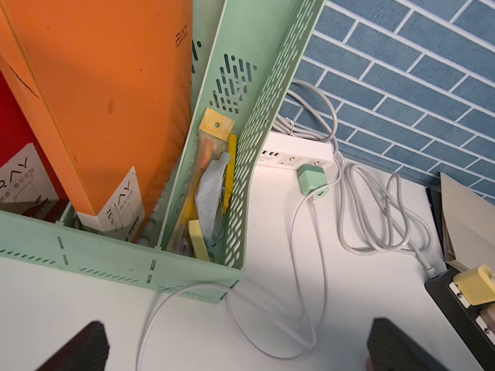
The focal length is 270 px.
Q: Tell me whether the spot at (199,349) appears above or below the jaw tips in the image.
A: Below
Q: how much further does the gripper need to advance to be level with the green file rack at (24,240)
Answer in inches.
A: Approx. 4.9 in
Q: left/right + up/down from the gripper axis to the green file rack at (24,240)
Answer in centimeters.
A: Left 18.6 cm, down 7.3 cm
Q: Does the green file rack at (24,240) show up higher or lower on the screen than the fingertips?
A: Higher
